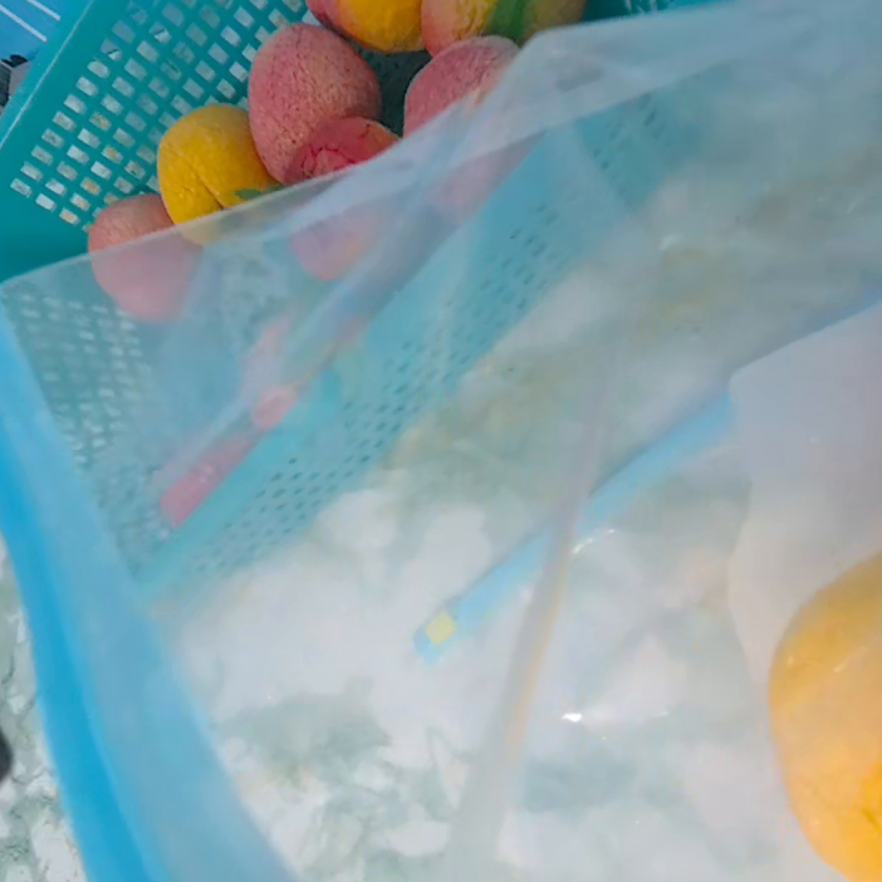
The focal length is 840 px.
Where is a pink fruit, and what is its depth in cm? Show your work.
Location: (313, 79)
Endpoints: (253, 139), (353, 49)
Apparent span = sqrt((353 - 253)^2 + (139 - 49)^2) = 135 px
Real span ≈ 5.8 cm
Distance from the camera = focal length * real span / apparent span = 840 * 5.8 / 135 = 36.1 cm
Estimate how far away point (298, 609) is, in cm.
37.2
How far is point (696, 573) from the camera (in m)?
0.30
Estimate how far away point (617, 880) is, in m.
0.31
